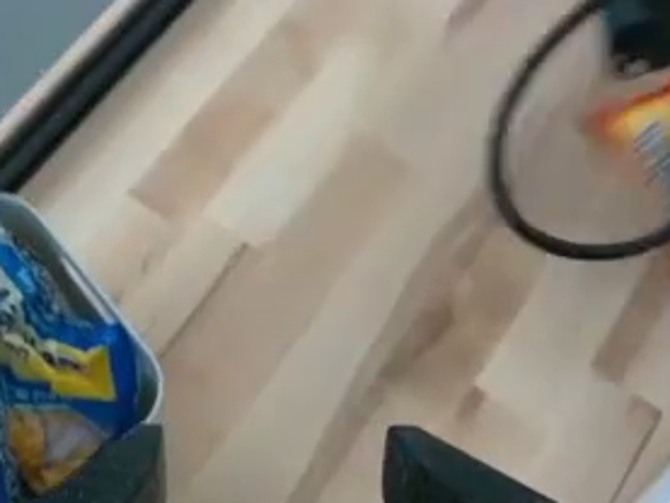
Which object lies further away from the lens, pixel (x=35, y=472) or pixel (x=601, y=194)? Reply in plain English. -> Out of pixel (x=35, y=472) and pixel (x=601, y=194), the one further from the camera is pixel (x=601, y=194).
Depth reading at pixel (x=601, y=414), in centimeters? Reply in plain English. -> Pixel (x=601, y=414) sits 42.3 cm from the camera.
Quick sanity check: pixel (x=521, y=455) more than 70 cm out from the camera? Return a boolean. -> False
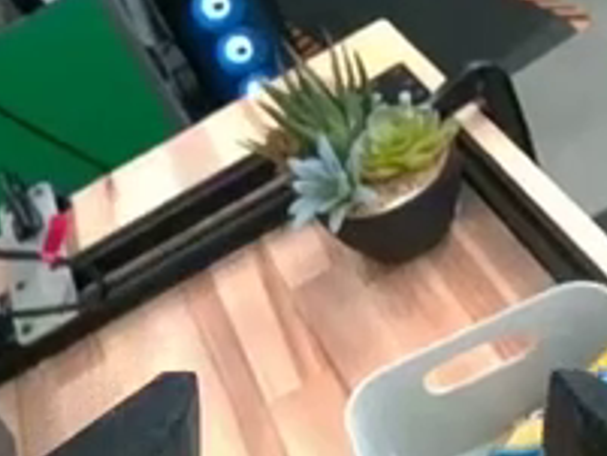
Which object lies further away from the lens, pixel (x=188, y=98) or pixel (x=433, y=1)? Reply in plain English. -> Out of pixel (x=188, y=98) and pixel (x=433, y=1), the one further from the camera is pixel (x=433, y=1).
Depth reading at pixel (x=397, y=200), in centimeters? Reply in plain English. -> Pixel (x=397, y=200) sits 59.3 cm from the camera.
Quick sanity check: pixel (x=445, y=279) more than 31 cm out from the camera? Return a boolean. -> True
